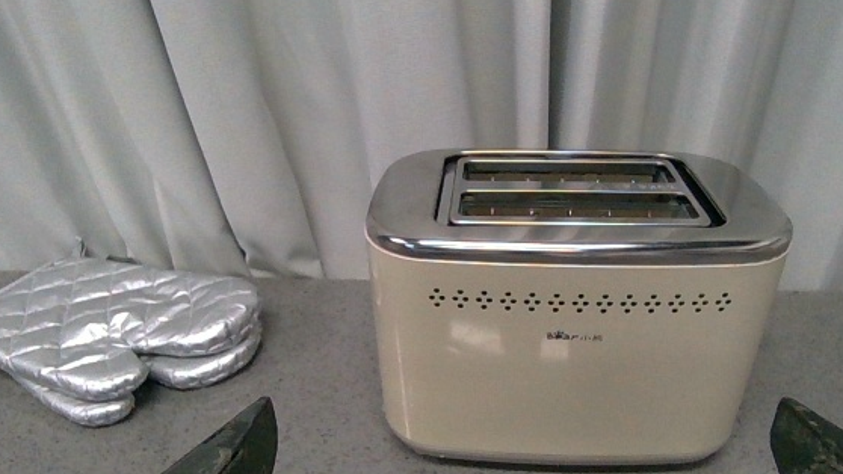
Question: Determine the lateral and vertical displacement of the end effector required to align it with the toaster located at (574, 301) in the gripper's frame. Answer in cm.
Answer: right: 5.4cm, down: 11.0cm

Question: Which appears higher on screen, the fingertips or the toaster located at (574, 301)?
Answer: the toaster located at (574, 301)

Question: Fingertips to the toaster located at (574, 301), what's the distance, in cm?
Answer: 24.4cm

